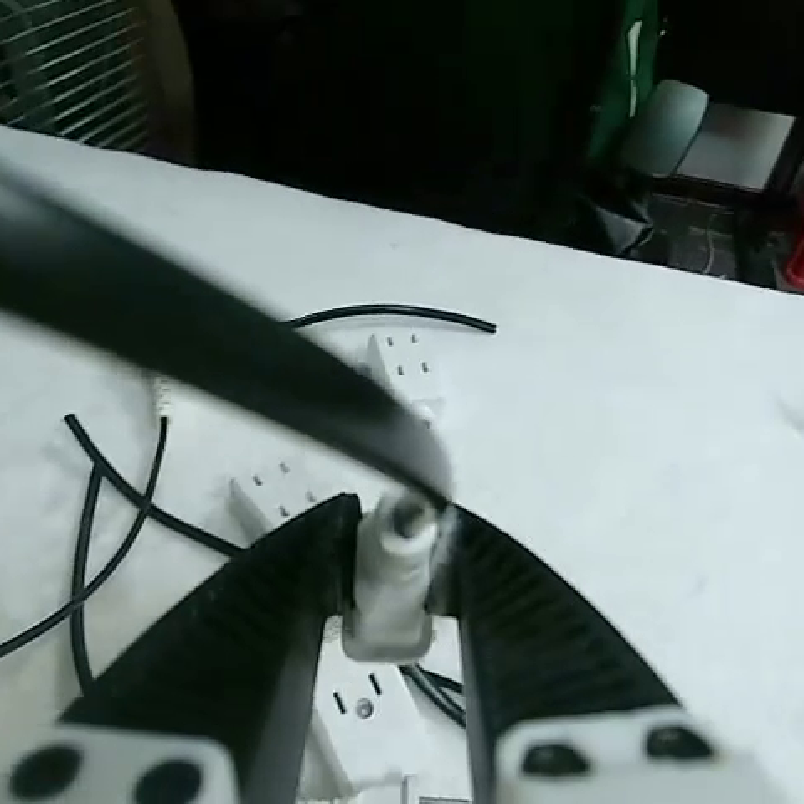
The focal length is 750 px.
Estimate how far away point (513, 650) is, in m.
0.095
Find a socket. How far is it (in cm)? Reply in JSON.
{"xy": [362, 706], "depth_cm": 23.4}
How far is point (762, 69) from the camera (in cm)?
162.0
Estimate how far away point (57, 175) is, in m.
0.498
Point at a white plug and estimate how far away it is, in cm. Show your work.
Location: (391, 580)
Edges: (356, 575), (429, 580)
Apparent size = sqrt((429 - 356)^2 + (580 - 575)^2) = 73 px
Real size: about 1.2 cm
Distance = focal length * real size / apparent size = 750 * 1.2 / 73 = 12.3 cm
